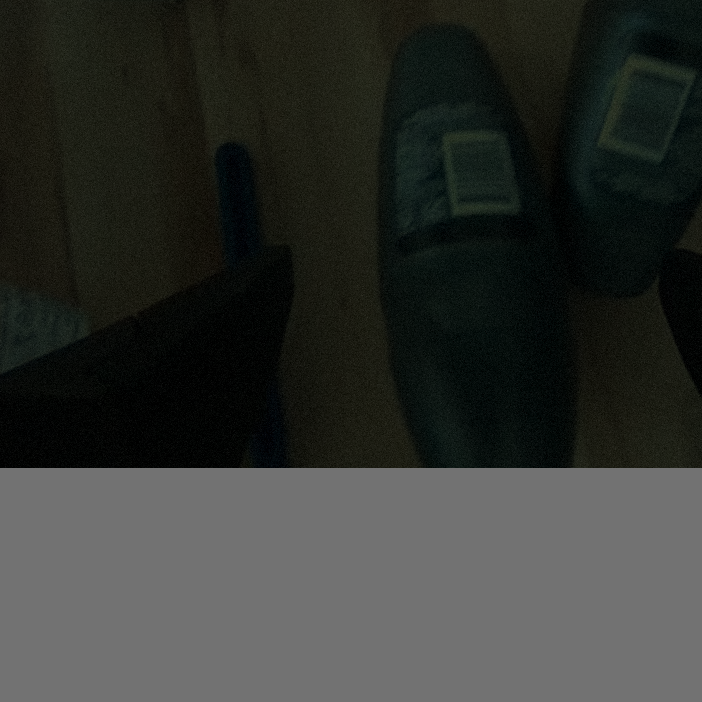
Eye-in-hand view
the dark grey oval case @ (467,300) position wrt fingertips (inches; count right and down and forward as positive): [-0.1, 0.4, 0.4]
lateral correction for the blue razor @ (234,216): left
